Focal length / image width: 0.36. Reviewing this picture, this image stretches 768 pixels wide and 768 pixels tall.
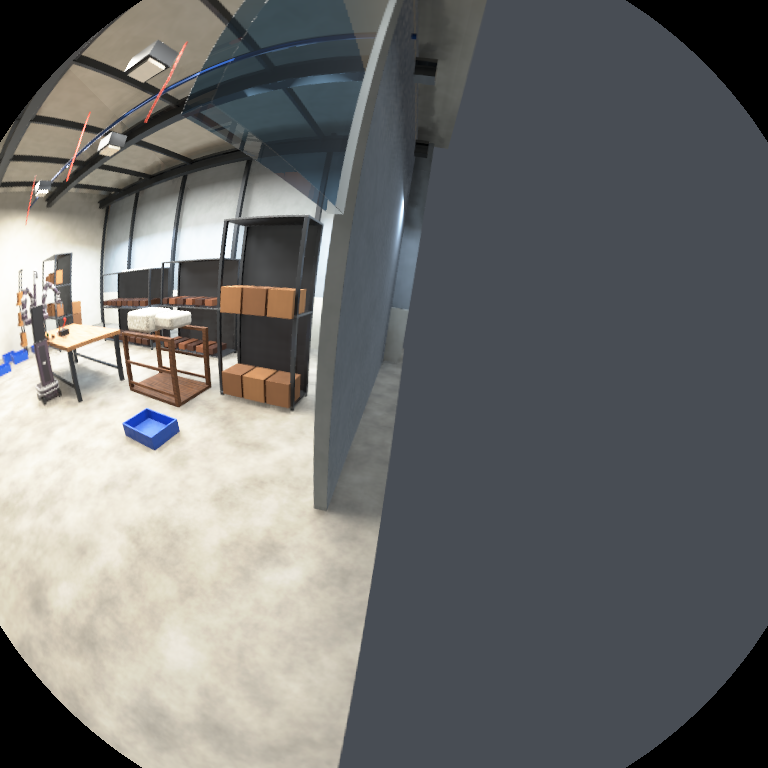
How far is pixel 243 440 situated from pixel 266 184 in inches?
221.71

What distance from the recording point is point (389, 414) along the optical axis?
3.438 metres

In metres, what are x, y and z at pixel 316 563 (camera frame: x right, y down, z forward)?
(-0.415, 1.104, 1.397)

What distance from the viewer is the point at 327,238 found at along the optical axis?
500.0 cm

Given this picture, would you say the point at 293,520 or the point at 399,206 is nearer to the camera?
the point at 293,520

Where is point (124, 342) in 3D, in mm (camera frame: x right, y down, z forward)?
(-3461, -553, 2451)

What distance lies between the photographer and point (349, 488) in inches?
82.80

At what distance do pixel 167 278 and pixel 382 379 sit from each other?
5.099m

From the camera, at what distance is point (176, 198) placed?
4.700 meters

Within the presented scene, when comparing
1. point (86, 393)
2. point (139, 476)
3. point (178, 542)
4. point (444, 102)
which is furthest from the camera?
point (444, 102)

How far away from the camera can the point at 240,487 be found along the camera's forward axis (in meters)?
1.848

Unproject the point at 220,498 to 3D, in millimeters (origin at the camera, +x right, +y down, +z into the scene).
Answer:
(-1234, 864, 1684)

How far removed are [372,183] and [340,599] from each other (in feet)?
7.998

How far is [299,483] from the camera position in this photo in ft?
6.723

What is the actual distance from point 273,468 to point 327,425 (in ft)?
3.231

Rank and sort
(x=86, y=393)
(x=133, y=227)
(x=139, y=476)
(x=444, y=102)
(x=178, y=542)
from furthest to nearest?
(x=133, y=227) > (x=444, y=102) > (x=86, y=393) > (x=139, y=476) > (x=178, y=542)

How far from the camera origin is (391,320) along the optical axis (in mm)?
5364

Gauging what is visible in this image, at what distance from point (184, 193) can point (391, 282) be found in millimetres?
6479

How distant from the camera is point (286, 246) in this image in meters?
2.907

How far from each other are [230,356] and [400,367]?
331.0 centimetres

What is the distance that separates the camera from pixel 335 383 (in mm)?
1516

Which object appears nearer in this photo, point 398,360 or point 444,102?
point 444,102
